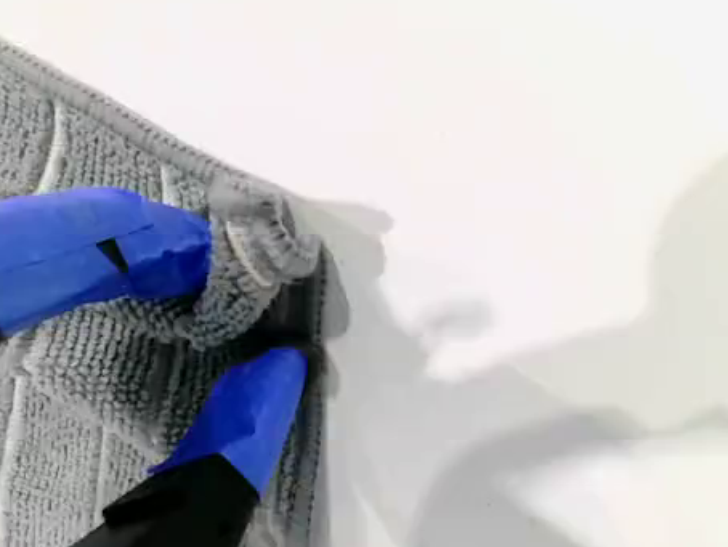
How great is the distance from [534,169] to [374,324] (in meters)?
0.039

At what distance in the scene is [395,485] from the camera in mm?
142

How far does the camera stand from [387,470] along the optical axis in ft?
0.462

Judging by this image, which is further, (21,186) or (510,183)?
(21,186)

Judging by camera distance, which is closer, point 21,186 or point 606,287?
point 606,287

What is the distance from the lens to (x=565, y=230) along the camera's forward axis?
115mm

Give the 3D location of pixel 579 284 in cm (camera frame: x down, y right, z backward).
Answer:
(0.2, 3.5, -11.7)

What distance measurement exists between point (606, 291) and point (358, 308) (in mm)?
42

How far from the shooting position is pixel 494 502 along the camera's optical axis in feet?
0.449

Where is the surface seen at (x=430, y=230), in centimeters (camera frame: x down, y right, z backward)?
(-0.7, 1.1, -12.1)

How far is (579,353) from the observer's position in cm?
12.1

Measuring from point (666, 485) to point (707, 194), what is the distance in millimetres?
51

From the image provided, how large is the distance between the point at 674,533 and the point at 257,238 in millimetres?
90

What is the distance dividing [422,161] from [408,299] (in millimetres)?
24

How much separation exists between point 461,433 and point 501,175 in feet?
0.160

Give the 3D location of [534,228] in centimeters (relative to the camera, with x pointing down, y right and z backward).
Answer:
(-0.7, 2.7, -11.6)

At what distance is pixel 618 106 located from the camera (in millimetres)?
108

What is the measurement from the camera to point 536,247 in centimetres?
11.7

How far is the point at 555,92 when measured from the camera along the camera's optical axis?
0.109 m

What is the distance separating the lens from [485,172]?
0.380ft
